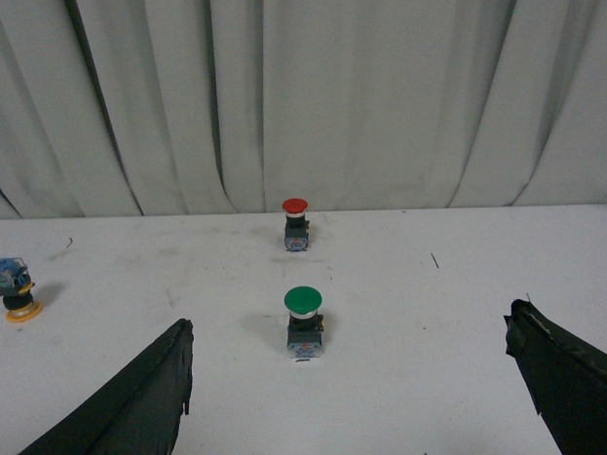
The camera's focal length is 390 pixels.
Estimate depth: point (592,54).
The depth is 54.6 centimeters.

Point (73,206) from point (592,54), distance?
Estimated: 86.8 centimeters.

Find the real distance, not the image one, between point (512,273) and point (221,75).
I'd say 49.9 centimeters.

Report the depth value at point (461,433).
The camera is 34.0 centimeters from point (461,433).

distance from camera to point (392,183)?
It's 67.4 centimeters away.

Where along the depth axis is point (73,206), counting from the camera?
70.4 centimeters or so.

